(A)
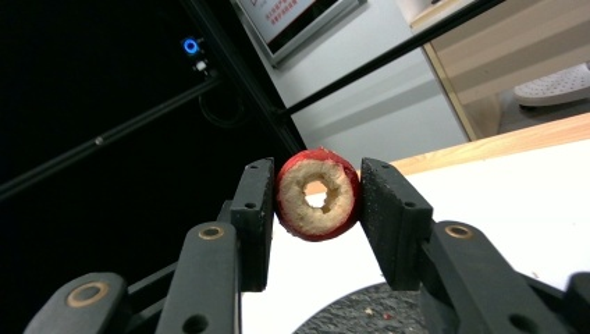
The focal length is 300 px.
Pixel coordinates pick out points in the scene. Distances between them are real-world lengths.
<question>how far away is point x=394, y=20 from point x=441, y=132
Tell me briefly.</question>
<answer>~0.5 meters</answer>
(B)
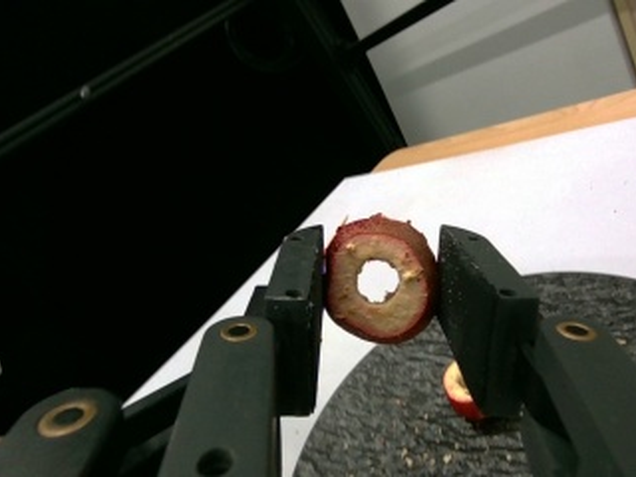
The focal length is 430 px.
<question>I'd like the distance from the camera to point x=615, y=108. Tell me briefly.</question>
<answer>Somewhere near 0.4 meters.</answer>
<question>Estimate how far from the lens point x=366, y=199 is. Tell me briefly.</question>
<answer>0.5 meters.</answer>
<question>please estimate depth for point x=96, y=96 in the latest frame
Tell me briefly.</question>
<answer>Estimated at 1.1 meters.</answer>
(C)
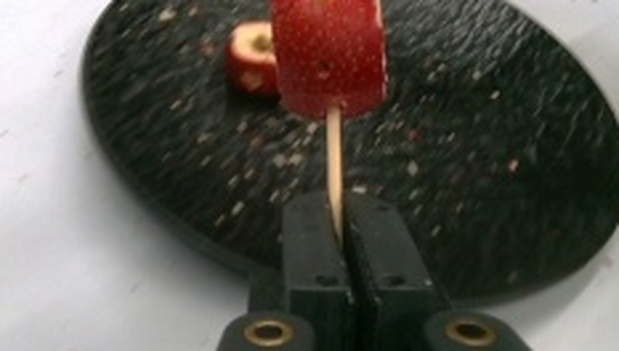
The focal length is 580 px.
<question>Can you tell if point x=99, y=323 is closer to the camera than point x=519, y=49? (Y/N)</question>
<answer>Y</answer>
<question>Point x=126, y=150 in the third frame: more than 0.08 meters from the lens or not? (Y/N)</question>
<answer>Y</answer>
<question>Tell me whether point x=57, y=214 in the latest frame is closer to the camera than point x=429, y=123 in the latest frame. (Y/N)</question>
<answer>Y</answer>
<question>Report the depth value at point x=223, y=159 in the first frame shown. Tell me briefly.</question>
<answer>Its depth is about 1.4 meters.</answer>
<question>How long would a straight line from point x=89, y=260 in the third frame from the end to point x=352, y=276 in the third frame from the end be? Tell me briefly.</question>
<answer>It's about 1.1 meters.</answer>
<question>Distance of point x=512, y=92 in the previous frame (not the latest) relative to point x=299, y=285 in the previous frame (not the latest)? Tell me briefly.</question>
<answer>It's about 1.5 meters.</answer>
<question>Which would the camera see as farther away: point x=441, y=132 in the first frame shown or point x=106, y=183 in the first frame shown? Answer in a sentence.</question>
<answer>The more distant is point x=441, y=132 in the first frame shown.</answer>
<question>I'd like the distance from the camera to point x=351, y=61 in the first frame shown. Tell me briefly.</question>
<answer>The depth is 1.4 meters.</answer>
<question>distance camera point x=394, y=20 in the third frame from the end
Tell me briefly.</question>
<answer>It's roughly 1.2 meters from the lens.</answer>
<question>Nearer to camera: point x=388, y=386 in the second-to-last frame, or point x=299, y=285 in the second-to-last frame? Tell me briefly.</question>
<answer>Point x=299, y=285 in the second-to-last frame is closest.</answer>
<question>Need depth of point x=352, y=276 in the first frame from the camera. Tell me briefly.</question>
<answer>Point x=352, y=276 in the first frame sits about 0.3 meters away.</answer>
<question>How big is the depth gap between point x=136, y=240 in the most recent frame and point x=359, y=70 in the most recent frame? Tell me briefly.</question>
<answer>Just about 0.1 meters.</answer>
